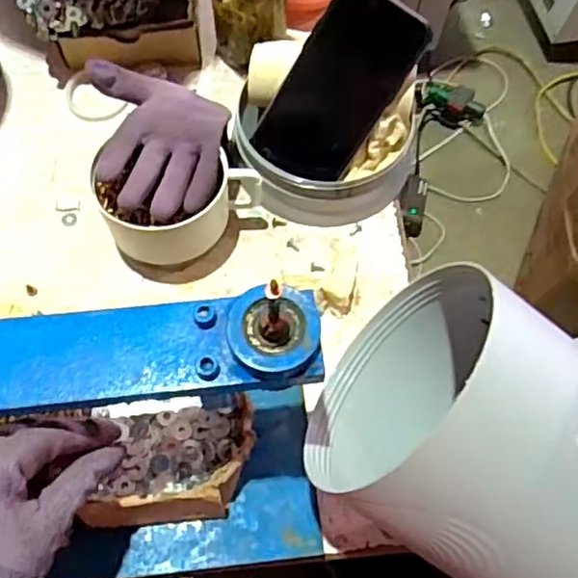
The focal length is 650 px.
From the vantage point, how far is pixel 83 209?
1.899 feet

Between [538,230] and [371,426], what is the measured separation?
786mm

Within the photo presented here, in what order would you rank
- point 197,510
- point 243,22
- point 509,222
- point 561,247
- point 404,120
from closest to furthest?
point 197,510 < point 404,120 < point 243,22 < point 561,247 < point 509,222

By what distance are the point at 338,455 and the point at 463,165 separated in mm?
1102

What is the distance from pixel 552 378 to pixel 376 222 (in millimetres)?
288

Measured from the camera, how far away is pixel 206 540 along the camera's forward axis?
0.457 m

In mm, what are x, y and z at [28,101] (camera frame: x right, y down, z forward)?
(-255, -183, 627)

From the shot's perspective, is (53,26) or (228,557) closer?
(228,557)

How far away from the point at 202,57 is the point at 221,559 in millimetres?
478

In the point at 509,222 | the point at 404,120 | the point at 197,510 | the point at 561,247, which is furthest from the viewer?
the point at 509,222

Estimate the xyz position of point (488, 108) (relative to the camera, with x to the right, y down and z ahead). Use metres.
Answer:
(0.470, -0.425, 1.511)

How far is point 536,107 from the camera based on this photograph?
59.15 inches

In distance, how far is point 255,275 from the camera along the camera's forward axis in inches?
21.92

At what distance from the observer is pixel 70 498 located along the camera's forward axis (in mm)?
359

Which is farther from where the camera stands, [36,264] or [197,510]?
[36,264]

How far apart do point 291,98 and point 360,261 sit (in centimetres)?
15.2

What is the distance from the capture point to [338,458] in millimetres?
438

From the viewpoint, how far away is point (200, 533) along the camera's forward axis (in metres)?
0.459

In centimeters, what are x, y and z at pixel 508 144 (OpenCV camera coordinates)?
(49.8, -33.0, 146.4)

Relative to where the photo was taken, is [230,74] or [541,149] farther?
[541,149]

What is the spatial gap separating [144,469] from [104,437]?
3.28 inches

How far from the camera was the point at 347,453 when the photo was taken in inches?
17.70

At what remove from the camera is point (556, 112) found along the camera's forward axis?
1.538m
